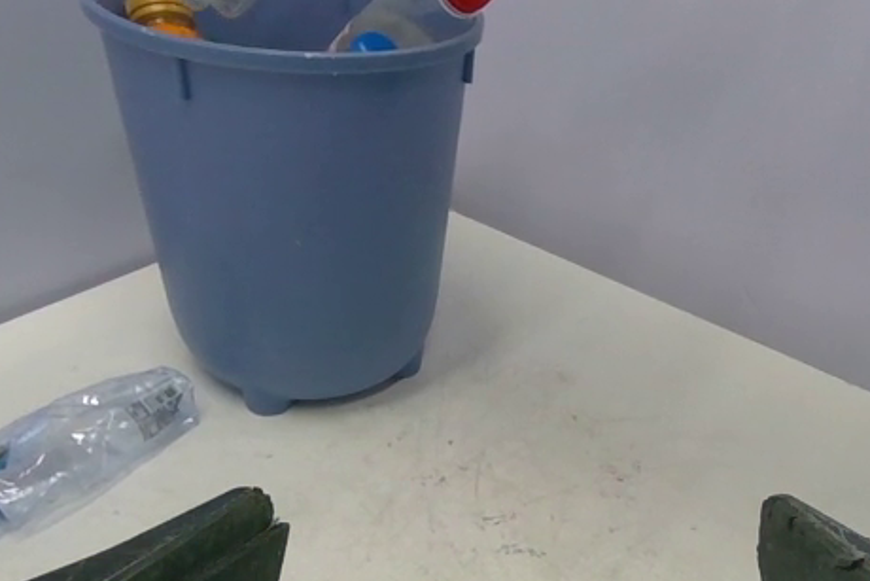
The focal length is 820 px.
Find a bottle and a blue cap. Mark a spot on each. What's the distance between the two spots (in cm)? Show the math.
Bottle: pixel (70, 447), depth ≈ 53.8 cm
Blue cap: pixel (371, 44), depth ≈ 47.9 cm
Gap in the image plane ≈ 31.9 cm
Depth gap = 53.8 - 47.9 = 5.9 cm
Distance = √(gap in the image plane² + depth gap²) = √(31.9² + 5.9²) = 32.4 cm
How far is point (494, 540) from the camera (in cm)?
55.4
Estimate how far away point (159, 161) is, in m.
0.497
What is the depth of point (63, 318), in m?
0.676
